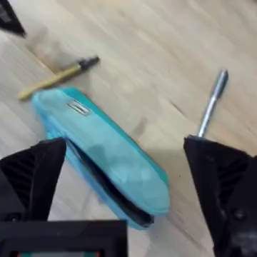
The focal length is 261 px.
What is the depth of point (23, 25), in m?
0.44
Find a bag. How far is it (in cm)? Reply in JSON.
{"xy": [102, 157], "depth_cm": 32.0}
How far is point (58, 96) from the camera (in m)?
0.37
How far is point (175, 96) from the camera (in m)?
0.41
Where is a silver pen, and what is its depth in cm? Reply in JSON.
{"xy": [212, 103], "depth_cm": 39.5}
